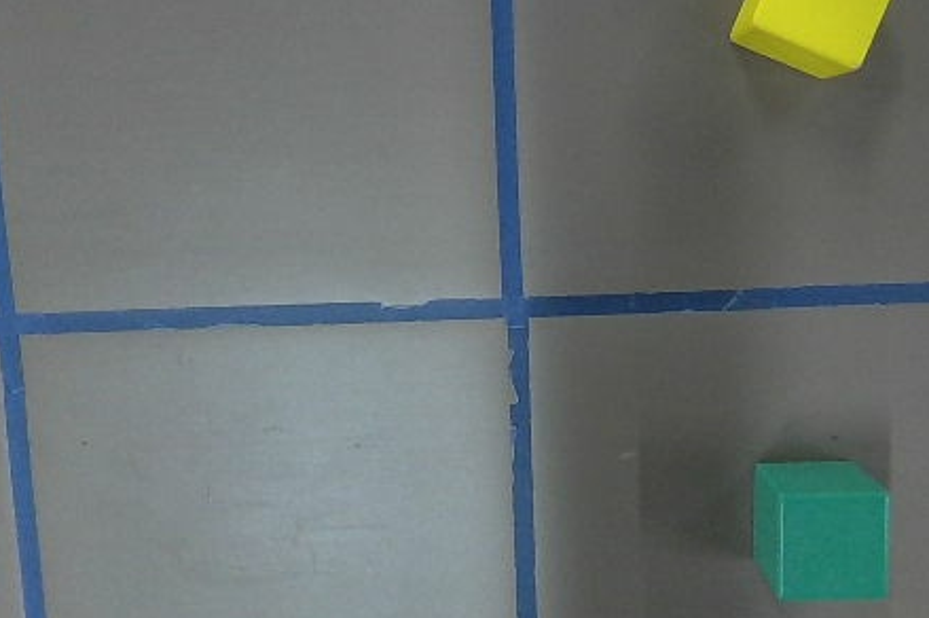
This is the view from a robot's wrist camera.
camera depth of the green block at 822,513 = 427 mm.
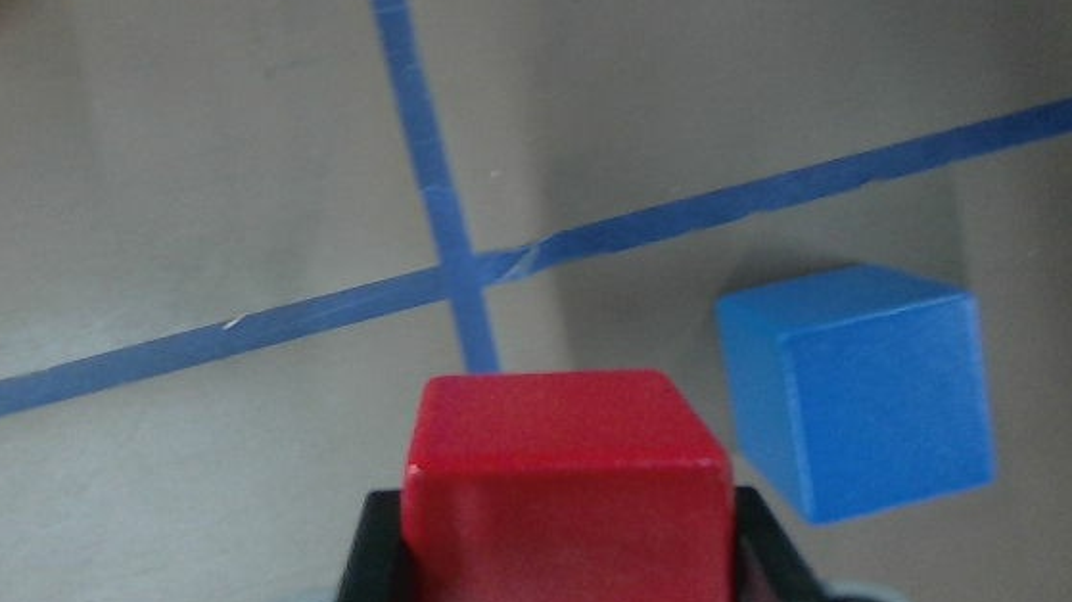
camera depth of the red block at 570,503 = 138 mm.
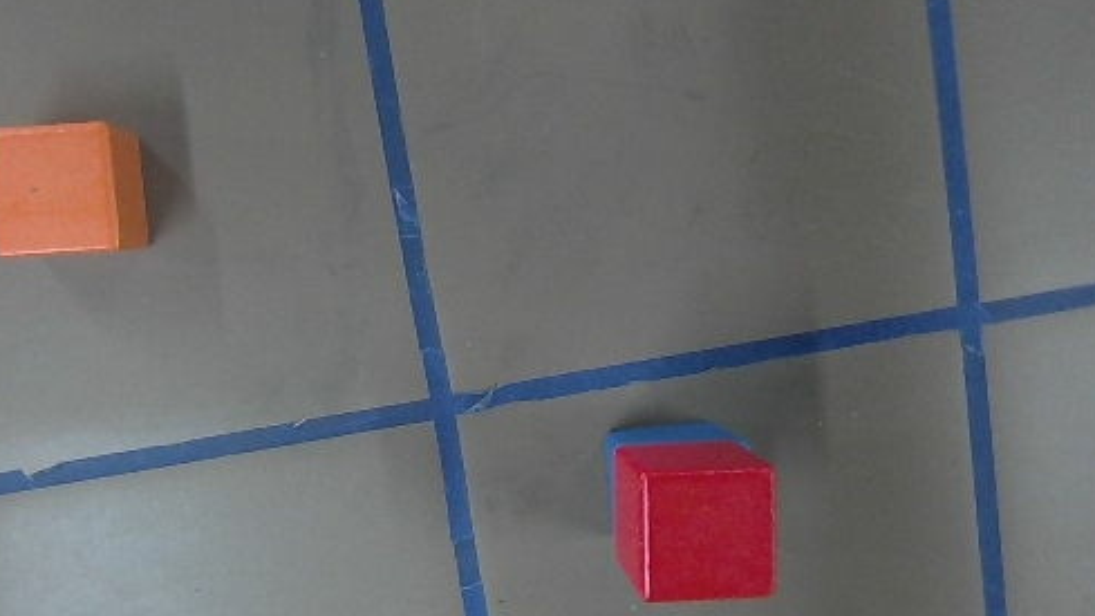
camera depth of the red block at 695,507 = 376 mm.
